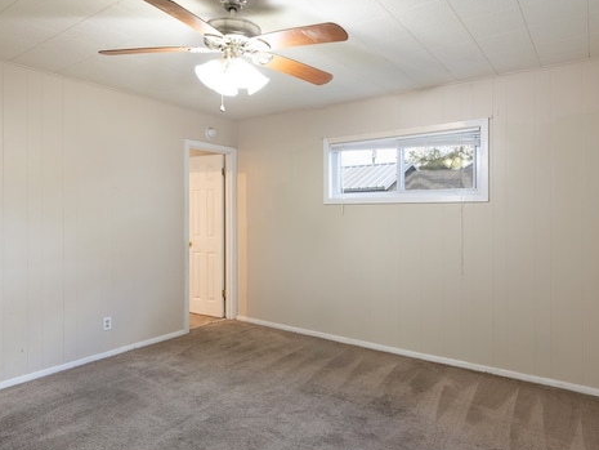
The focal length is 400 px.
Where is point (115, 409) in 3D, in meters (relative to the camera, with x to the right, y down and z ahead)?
(-1.20, 1.20, 2.74)

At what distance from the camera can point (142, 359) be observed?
366 centimetres

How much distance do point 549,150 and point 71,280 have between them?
156 inches

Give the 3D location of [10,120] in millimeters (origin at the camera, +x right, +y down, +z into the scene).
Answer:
(-2142, -782, 3108)

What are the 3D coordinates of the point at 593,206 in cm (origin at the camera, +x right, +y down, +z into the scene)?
(209, -13, 272)

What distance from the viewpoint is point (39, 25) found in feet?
8.01

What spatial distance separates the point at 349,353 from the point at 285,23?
280 cm

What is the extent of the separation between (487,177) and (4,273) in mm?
3764

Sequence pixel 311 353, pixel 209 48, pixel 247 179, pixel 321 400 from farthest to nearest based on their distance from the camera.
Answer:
pixel 247 179, pixel 311 353, pixel 321 400, pixel 209 48

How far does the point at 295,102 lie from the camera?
13.1ft

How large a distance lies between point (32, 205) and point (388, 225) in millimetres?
2939

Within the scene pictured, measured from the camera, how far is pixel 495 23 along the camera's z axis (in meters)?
2.24

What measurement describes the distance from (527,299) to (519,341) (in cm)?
33

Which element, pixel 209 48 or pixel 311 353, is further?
pixel 311 353

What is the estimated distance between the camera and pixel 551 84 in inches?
112

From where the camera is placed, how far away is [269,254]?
4.62 m

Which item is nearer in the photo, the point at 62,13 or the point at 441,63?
the point at 62,13

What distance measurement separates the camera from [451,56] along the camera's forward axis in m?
2.73

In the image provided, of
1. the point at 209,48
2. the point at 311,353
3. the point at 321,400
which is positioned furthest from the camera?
the point at 311,353

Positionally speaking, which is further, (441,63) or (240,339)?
(240,339)

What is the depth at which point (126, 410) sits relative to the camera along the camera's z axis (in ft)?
8.91

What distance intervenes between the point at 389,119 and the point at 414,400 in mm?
2380

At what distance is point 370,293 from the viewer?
3.85 meters
